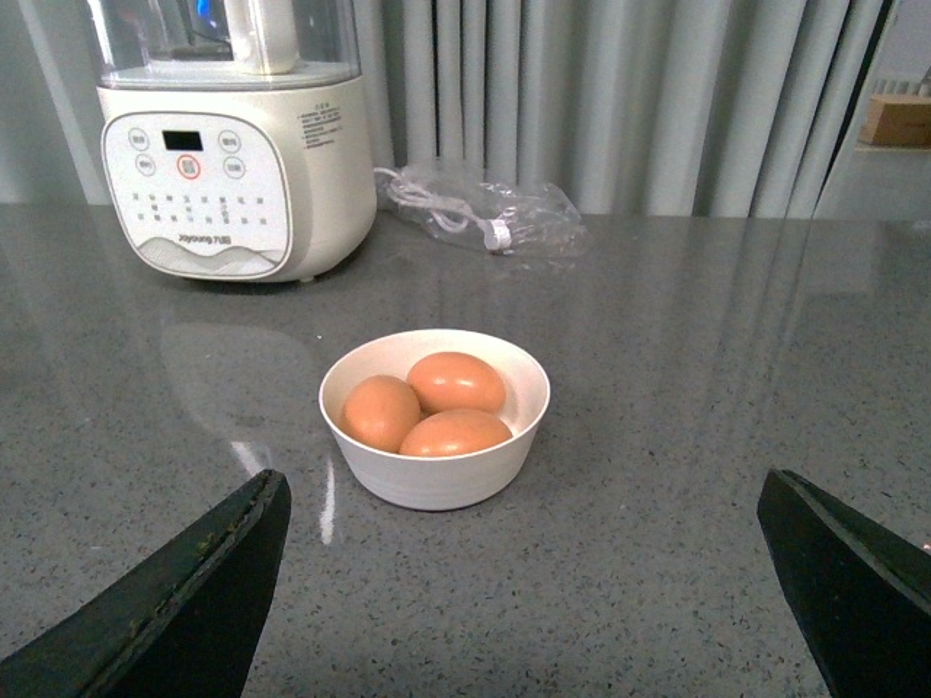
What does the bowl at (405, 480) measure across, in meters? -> It measures about 0.112 m.
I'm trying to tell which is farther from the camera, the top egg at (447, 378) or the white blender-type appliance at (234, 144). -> Looks like the white blender-type appliance.
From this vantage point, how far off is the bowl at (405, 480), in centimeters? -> 26.7 cm, roughly.
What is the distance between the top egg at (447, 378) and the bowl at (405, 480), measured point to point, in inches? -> Looks like 2.9 in.
